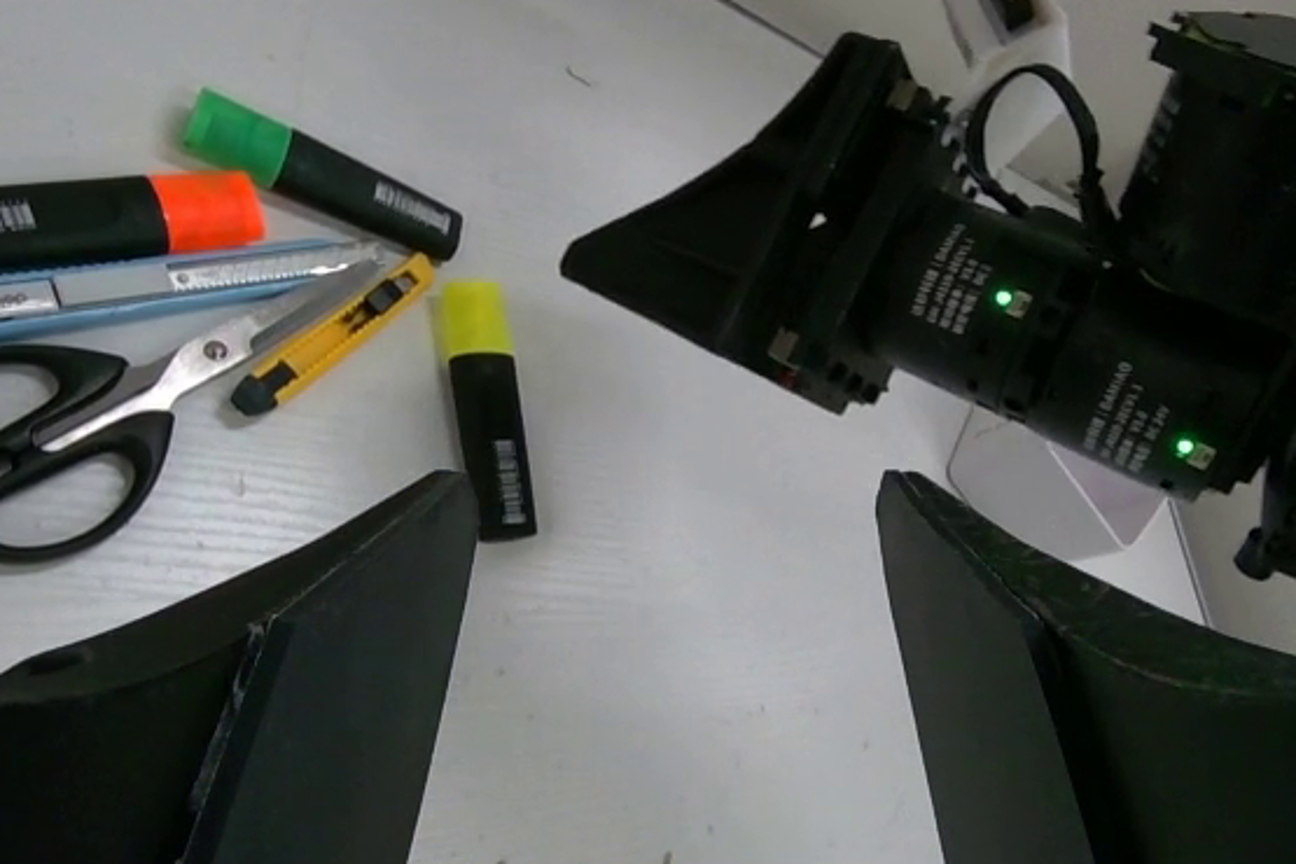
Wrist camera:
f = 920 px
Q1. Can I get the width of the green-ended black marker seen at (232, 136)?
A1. Approximately 2.5 cm.

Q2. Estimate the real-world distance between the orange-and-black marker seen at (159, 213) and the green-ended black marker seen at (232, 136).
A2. Approximately 4.3 cm.

